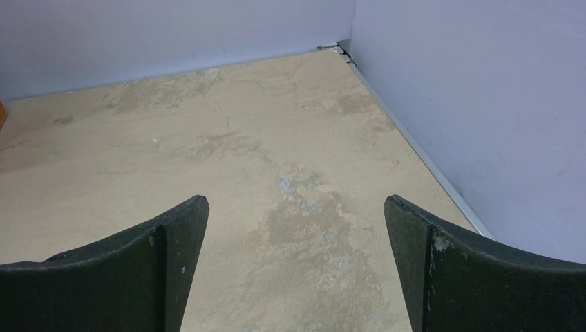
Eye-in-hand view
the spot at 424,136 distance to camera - 39 centimetres
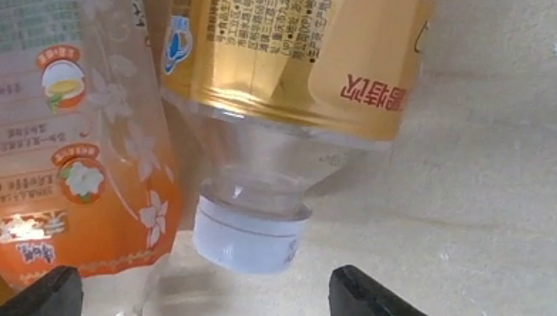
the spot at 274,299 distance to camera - 21 centimetres
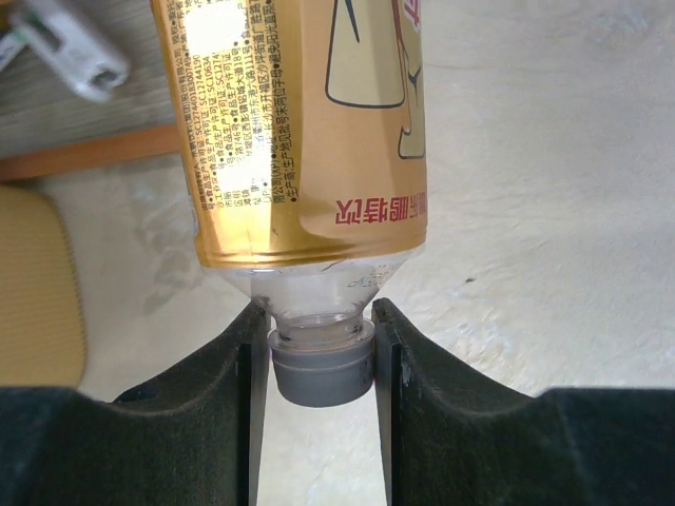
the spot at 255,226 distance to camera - 10 centimetres
